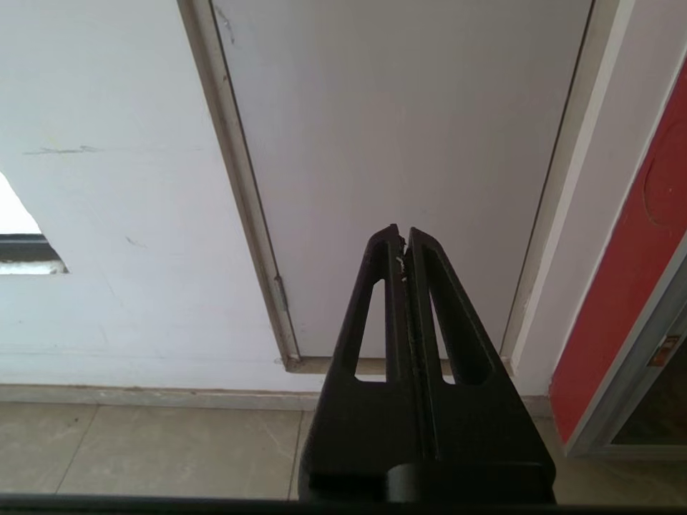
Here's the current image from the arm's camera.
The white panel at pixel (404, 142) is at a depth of 76 centimetres.
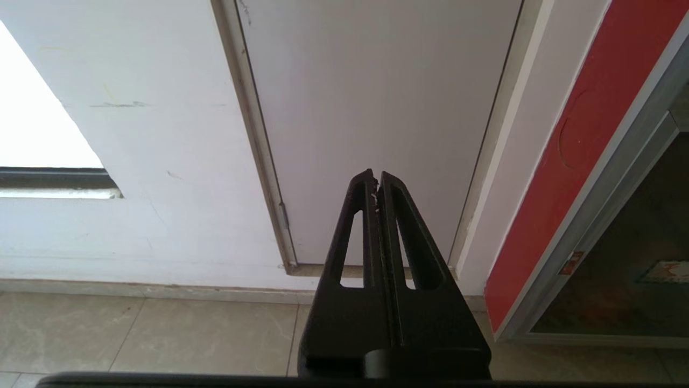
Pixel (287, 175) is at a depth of 92 centimetres.
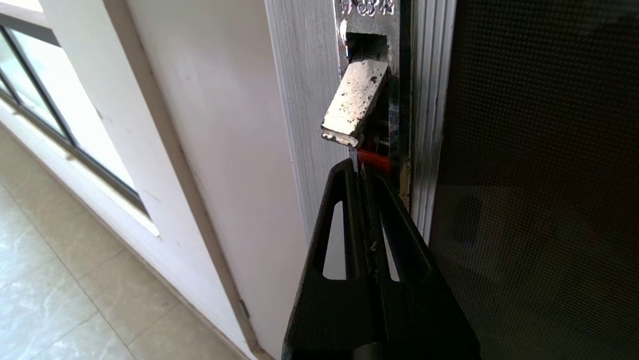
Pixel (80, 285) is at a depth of 193 centimetres.
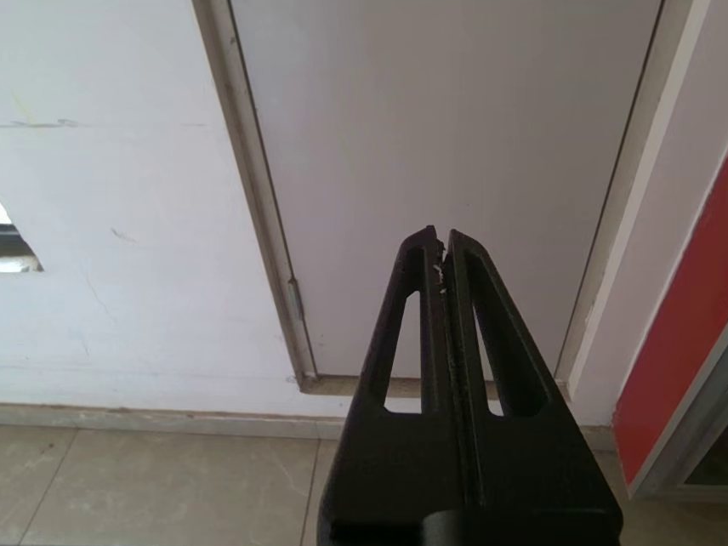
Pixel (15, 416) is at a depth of 140 centimetres.
